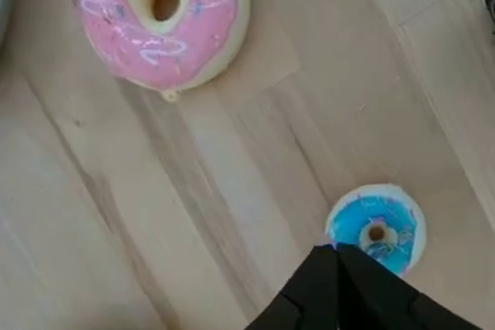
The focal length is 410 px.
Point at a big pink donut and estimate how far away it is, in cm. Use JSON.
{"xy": [165, 14], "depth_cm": 19.7}
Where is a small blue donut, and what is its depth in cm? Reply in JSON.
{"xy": [375, 228], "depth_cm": 19.9}
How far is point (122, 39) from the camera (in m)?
0.194
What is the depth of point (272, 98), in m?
0.216
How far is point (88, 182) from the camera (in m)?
0.234
